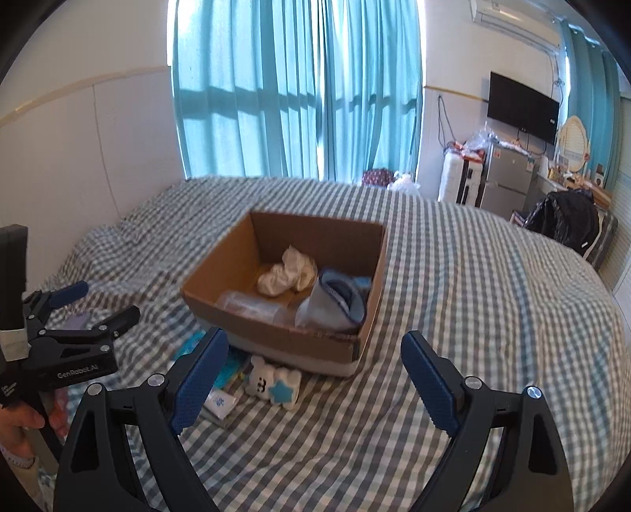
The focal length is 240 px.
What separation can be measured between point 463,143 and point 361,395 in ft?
7.05

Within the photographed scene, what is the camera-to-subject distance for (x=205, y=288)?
0.30 meters

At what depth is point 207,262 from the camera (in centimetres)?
30.0

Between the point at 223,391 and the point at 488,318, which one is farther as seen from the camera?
the point at 488,318

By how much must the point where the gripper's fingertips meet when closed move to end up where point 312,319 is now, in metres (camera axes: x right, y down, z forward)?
(-0.004, 0.020, 0.117)

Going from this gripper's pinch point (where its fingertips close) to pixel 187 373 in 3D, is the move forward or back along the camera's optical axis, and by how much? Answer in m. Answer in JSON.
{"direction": "back", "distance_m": 0.057}

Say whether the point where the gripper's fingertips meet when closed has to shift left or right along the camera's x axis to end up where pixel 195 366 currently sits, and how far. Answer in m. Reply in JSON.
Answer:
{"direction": "left", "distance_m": 0.046}

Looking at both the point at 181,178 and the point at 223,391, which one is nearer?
the point at 223,391

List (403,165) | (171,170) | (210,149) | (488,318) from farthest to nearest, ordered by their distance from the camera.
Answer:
(403,165) → (210,149) → (171,170) → (488,318)

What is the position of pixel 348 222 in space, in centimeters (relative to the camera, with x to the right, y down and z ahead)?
(4.7, -6.0, 33.8)

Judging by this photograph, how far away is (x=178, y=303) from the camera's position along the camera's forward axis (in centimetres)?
35.6

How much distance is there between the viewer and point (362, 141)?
2072 millimetres

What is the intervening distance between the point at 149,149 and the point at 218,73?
1.857 feet

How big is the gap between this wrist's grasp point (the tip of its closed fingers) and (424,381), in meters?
0.06

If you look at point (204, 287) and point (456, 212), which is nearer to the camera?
point (204, 287)

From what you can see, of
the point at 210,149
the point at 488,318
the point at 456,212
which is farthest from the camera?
the point at 210,149

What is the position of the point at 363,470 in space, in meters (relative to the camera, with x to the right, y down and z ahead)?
(0.047, 0.200, 0.170)

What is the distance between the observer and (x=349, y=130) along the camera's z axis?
2029 mm

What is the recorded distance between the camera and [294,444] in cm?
20.4

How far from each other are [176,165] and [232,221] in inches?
20.34

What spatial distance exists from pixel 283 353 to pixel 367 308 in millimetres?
104

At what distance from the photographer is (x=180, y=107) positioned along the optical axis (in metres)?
0.74

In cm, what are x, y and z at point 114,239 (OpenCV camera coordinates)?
(-53.3, -6.7, 48.3)

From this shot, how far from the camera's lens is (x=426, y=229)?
46.9cm

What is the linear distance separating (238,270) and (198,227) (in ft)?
0.86

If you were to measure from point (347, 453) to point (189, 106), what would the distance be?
1212 mm

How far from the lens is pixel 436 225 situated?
1.544 feet
